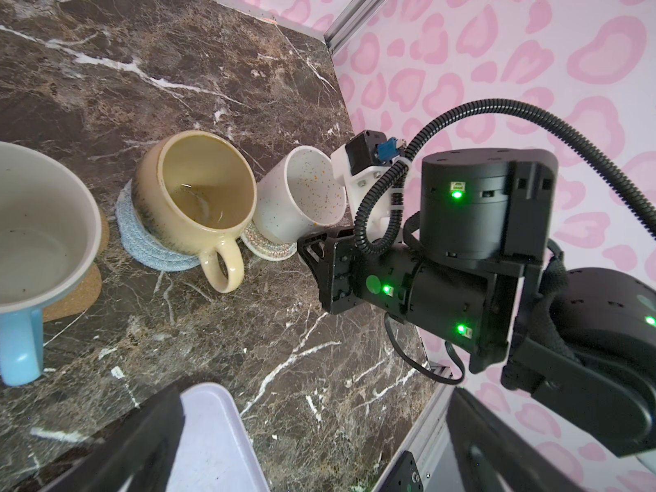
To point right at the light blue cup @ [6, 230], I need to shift 23 centimeters to the left and 0 centimeters up.
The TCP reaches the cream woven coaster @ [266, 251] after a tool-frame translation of 6 centimeters to the left, 8 centimeters down and 26 centimeters forward.
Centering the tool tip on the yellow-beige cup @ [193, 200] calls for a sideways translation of 13 centimeters to the left.
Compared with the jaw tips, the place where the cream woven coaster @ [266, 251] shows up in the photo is higher.
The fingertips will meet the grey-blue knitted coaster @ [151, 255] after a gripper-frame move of 16 centimeters to the left, 4 centimeters down and 18 centimeters forward.
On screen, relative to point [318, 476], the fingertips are higher.
